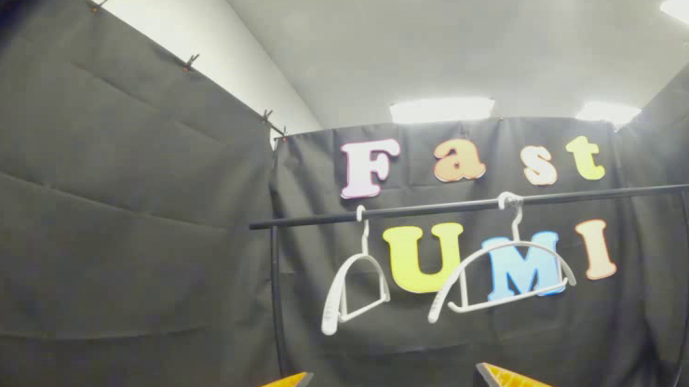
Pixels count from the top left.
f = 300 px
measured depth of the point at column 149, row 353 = 56.3 centimeters.
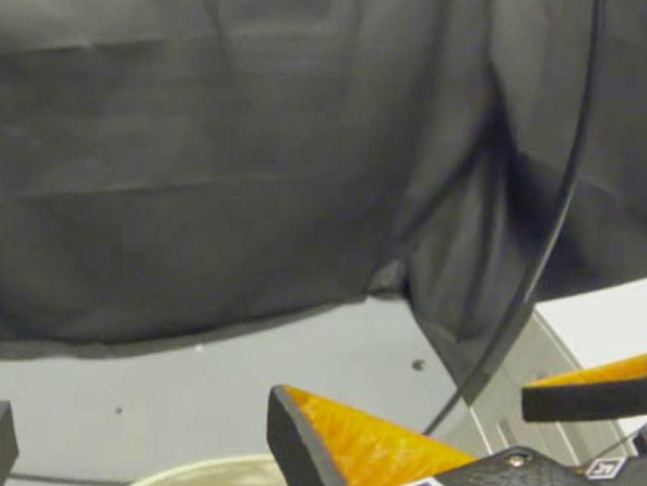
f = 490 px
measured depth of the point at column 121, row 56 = 76.9 centimeters.
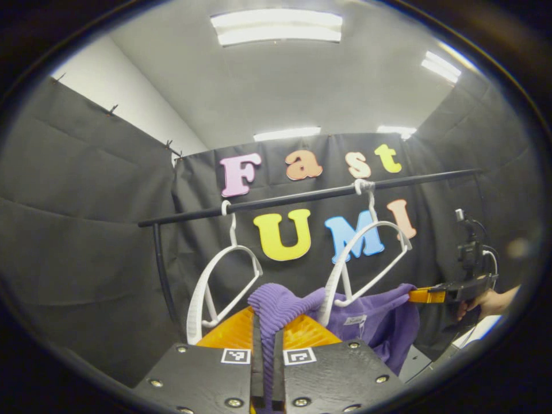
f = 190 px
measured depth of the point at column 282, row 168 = 117.8 centimeters.
